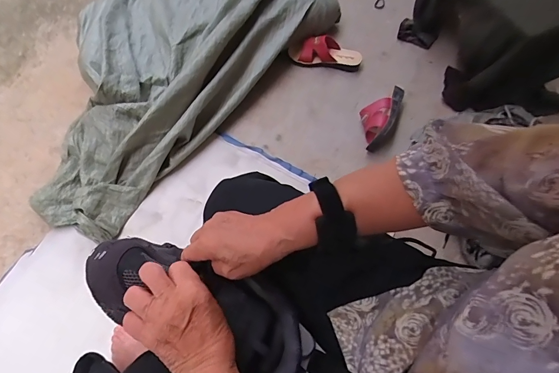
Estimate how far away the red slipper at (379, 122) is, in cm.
100.0
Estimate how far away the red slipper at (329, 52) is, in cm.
111.8
